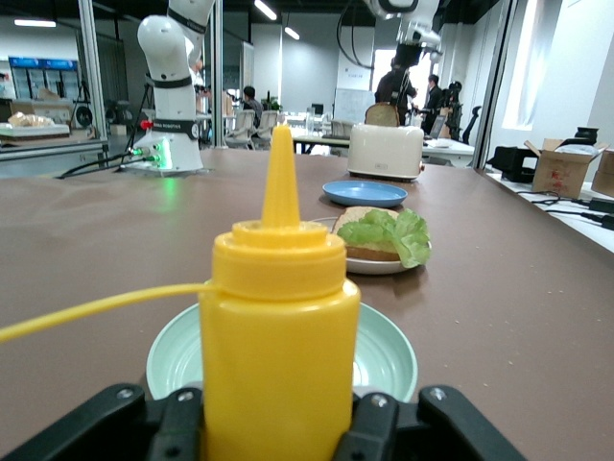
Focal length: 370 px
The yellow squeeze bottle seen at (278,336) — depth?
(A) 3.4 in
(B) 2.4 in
(A)
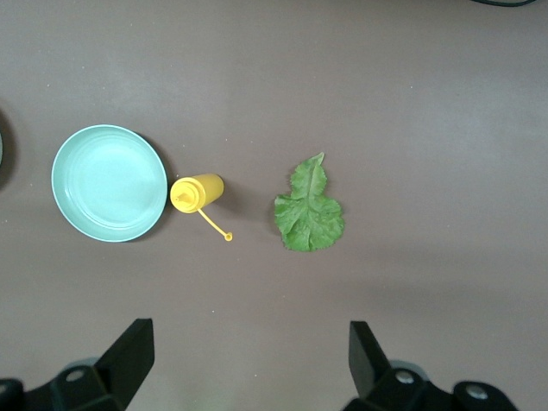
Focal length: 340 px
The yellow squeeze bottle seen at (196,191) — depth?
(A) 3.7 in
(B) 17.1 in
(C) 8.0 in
(B)
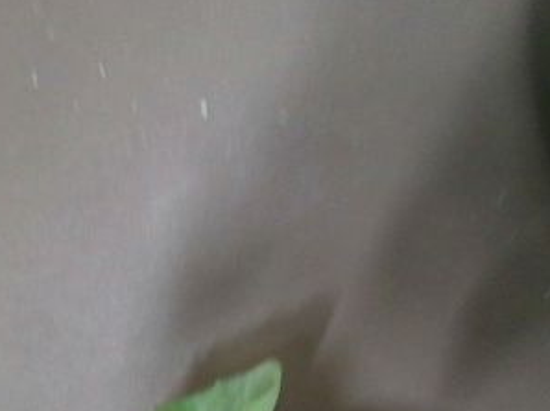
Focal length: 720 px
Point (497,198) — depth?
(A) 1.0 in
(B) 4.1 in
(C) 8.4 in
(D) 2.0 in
(C)
